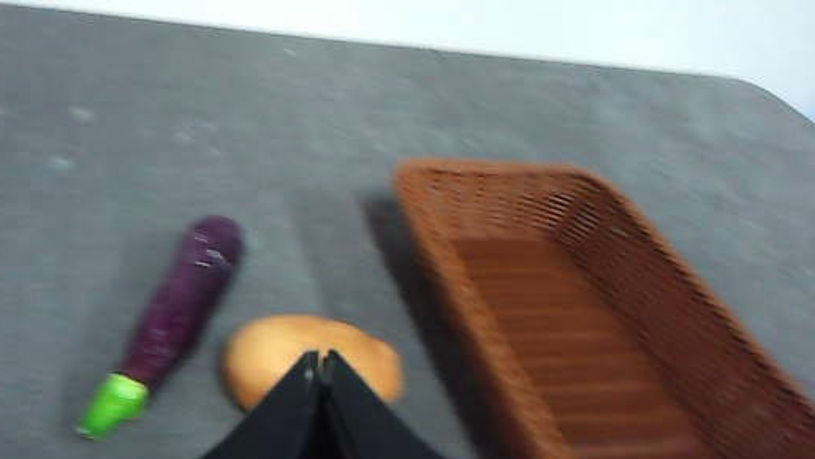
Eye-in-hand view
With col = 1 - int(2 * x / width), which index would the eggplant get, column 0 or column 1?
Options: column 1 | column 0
column 1
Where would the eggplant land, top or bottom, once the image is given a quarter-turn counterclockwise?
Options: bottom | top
bottom
